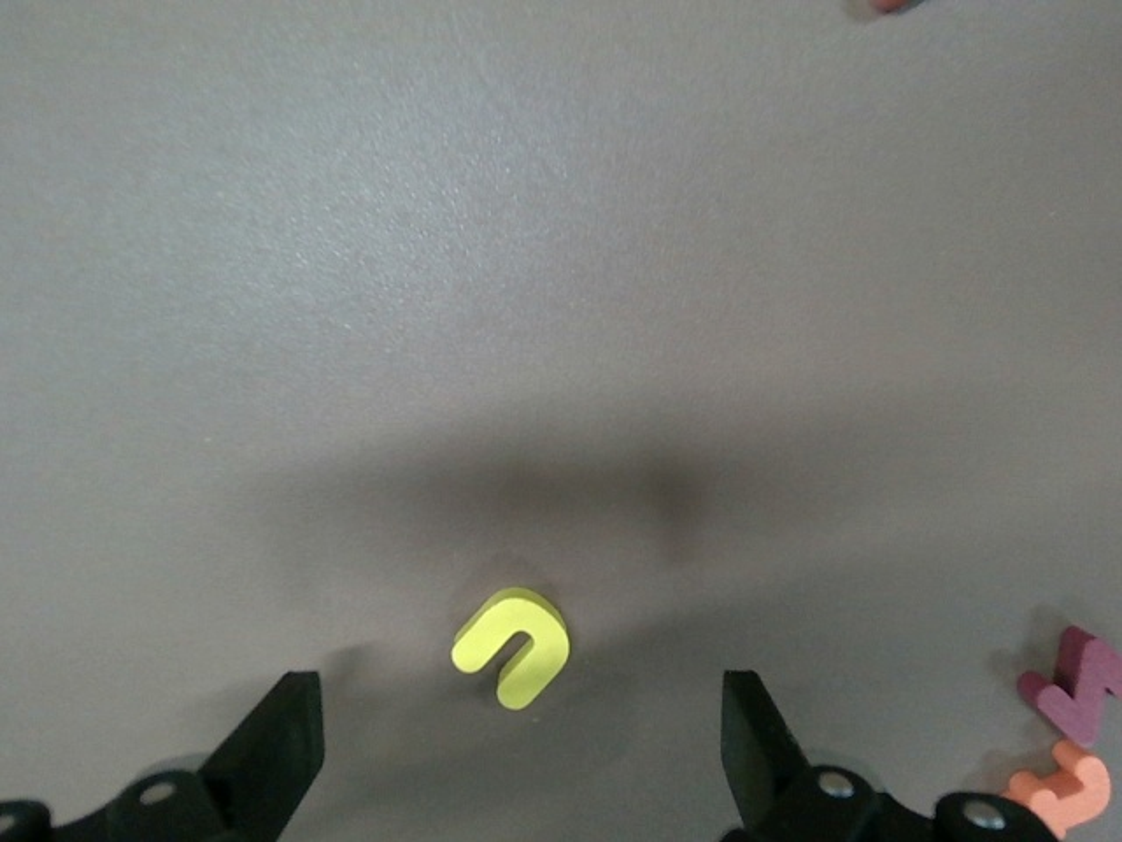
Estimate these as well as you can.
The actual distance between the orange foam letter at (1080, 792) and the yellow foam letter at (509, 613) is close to 16.1 centimetres.
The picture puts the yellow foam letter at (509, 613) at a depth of 16.1 centimetres.
